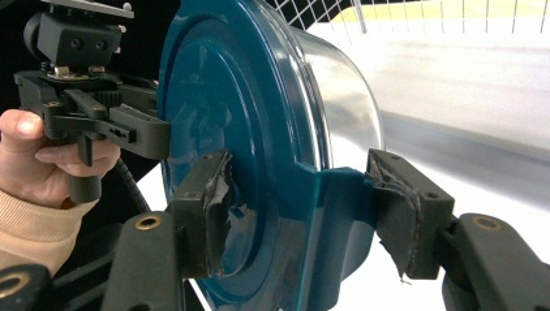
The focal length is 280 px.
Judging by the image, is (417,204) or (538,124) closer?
(417,204)

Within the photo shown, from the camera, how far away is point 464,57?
33.3cm

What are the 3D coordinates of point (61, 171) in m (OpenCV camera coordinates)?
(-0.200, 0.015, 0.263)

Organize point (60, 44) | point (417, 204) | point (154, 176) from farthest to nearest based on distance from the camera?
point (154, 176) → point (60, 44) → point (417, 204)

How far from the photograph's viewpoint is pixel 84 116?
0.171m

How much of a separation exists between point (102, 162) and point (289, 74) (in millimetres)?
235

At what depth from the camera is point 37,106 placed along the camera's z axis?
186mm

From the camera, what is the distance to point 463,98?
296mm

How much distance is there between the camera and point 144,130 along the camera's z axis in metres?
0.162

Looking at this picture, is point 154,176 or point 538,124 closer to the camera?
point 538,124

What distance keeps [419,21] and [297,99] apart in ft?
1.456

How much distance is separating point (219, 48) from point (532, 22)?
40.1cm

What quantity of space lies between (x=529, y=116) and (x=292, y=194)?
286 millimetres

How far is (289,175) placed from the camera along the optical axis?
0.251ft

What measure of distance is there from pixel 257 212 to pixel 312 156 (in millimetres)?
26

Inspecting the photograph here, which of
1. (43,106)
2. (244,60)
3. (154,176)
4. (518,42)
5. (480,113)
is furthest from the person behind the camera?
(154,176)

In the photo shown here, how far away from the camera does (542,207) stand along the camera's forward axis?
0.215 meters

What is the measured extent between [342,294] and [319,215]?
0.205 metres

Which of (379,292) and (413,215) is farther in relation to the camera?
(379,292)

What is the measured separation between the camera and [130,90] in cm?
22.3

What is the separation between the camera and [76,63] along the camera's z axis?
22.0 cm

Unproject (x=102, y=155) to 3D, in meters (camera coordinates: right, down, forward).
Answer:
(-0.149, 0.000, 0.243)

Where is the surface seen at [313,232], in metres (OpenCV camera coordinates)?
(0.010, 0.019, 0.070)
